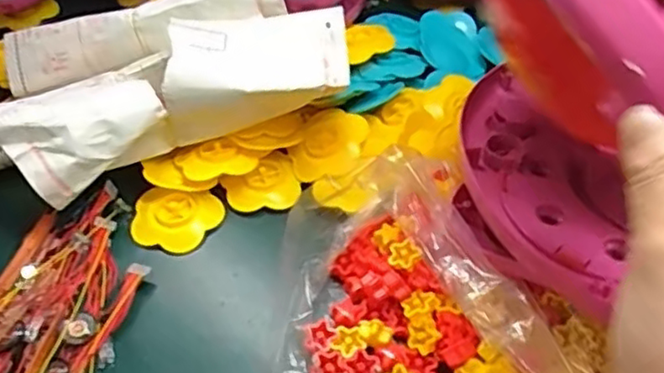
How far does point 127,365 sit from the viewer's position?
20.06 inches

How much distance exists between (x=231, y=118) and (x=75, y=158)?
0.445 feet

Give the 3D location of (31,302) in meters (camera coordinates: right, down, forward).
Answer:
(-0.238, 0.091, 0.521)

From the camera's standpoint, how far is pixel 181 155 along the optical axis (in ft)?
2.012

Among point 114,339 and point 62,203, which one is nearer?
point 114,339

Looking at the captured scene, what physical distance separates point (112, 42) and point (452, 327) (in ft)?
1.408

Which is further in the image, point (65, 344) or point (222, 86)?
point (222, 86)

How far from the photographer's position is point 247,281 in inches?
21.21

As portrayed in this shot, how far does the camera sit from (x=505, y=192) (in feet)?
1.620

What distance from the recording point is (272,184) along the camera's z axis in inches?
24.01

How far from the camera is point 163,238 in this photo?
0.575 m

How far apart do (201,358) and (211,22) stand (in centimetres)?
30.0

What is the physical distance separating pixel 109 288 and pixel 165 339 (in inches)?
2.87

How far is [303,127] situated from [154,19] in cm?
18.1

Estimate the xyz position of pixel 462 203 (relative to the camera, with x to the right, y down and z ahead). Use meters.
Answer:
(0.103, 0.014, 0.521)

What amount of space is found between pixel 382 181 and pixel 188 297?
18.6 centimetres

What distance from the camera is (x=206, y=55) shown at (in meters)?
0.560

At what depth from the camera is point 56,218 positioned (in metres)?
0.574

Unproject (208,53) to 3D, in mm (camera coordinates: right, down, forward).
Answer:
(-105, -113, 561)

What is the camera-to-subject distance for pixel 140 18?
2.124 ft

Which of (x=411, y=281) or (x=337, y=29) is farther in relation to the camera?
(x=337, y=29)
